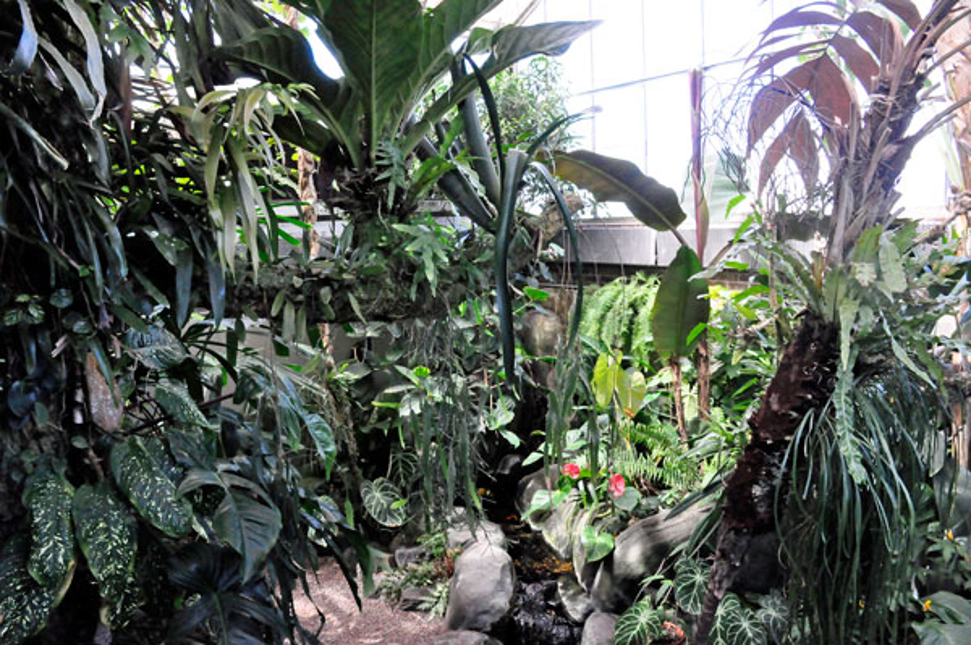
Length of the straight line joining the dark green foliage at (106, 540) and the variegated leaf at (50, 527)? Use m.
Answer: 0.12
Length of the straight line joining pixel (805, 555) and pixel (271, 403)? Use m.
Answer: 1.60
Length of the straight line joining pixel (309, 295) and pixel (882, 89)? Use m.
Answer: 1.71
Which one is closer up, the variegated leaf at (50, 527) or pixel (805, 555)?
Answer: variegated leaf at (50, 527)
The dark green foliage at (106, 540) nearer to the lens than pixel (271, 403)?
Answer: Yes
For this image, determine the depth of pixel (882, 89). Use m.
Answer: 2.66
